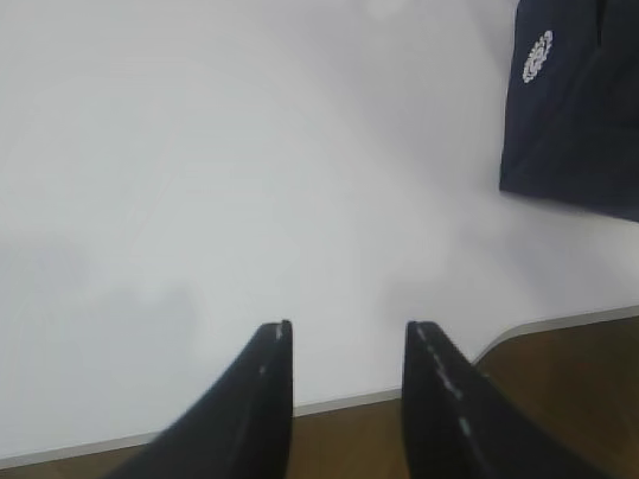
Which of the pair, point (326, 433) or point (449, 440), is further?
point (326, 433)

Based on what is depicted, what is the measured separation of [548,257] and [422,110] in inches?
5.60

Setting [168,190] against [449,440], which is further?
[168,190]

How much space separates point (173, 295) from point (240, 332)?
45mm

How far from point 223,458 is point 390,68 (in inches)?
16.36

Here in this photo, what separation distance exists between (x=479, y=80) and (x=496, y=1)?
0.359 feet

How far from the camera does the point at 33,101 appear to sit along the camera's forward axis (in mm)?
417

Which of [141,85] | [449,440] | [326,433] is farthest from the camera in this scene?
[141,85]

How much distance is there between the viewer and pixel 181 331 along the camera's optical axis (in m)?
0.33

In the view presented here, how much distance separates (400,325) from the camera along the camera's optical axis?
0.33 m

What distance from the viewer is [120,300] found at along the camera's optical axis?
335 mm

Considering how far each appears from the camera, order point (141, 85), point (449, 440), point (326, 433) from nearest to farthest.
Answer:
point (449, 440), point (326, 433), point (141, 85)

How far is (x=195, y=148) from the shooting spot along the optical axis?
0.40 m

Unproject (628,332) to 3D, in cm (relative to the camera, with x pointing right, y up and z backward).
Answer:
(18.2, -5.5, -34.1)

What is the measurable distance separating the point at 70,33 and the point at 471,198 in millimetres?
330

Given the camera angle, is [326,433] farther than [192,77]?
No

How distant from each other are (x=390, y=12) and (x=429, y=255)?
9.66 inches

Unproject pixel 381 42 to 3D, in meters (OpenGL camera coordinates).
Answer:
(0.050, 0.161, -0.467)

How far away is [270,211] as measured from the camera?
0.37 metres

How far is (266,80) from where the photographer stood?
0.44 m

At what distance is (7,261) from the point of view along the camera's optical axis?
350 millimetres

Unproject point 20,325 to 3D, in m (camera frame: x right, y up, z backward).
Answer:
(-0.162, -0.046, -0.328)

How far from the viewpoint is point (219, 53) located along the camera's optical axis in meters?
0.45
